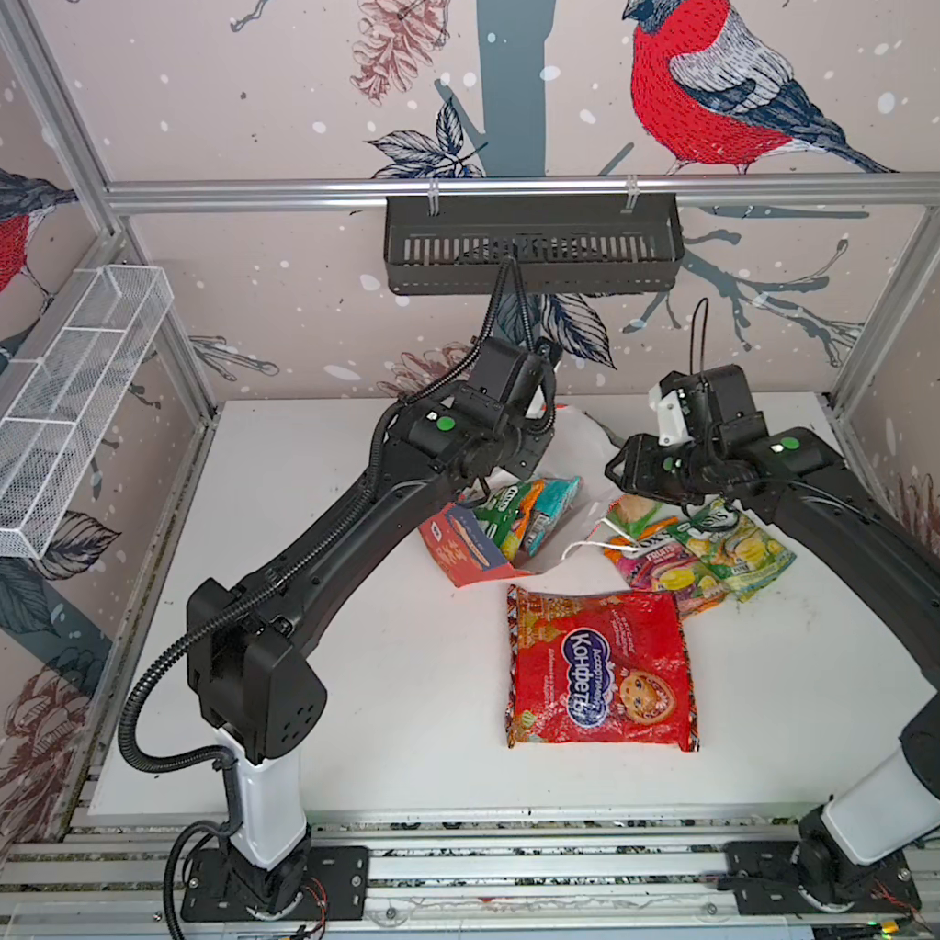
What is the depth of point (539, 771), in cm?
82.8
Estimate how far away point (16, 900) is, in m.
0.747
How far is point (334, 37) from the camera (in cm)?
83.0
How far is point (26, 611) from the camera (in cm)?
81.7
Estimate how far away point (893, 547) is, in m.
0.506
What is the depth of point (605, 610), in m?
0.915
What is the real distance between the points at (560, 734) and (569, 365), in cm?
65.0
